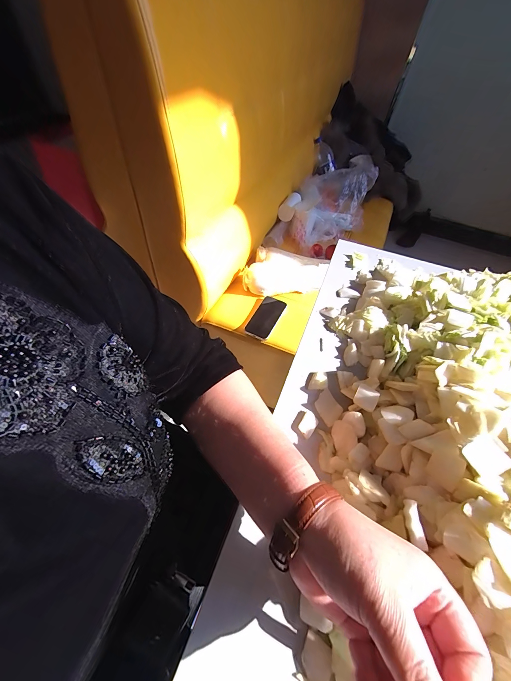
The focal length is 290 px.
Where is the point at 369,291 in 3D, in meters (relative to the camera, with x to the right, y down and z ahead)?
(0.185, -0.080, 0.463)

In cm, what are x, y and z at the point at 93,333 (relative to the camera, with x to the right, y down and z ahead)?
(-10.7, -0.5, 18.9)

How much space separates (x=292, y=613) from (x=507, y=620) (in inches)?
5.65

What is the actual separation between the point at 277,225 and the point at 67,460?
1.089m

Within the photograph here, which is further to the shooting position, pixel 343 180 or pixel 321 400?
pixel 343 180

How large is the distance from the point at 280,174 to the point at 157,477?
118.9 cm

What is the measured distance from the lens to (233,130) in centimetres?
68.7

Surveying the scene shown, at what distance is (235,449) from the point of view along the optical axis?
0.257 meters

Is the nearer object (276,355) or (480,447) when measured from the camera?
(480,447)

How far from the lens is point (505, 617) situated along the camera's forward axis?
6.95 inches

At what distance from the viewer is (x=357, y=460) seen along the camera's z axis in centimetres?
28.4

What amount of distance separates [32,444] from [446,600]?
24.9cm

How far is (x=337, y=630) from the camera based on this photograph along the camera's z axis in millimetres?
207

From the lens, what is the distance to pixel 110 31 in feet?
1.406

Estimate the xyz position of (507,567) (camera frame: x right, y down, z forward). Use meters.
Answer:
(0.167, 0.151, 0.190)

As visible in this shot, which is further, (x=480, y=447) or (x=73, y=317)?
(x=480, y=447)

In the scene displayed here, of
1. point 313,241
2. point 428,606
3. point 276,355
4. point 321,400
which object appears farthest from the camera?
point 313,241

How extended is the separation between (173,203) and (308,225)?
65.2 centimetres

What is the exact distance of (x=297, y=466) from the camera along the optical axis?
0.222 m

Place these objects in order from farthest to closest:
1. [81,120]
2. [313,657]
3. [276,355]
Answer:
[276,355]
[81,120]
[313,657]

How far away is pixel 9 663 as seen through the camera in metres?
0.135

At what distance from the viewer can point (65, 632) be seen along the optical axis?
15.5 cm

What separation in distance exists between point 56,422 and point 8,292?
0.076 m
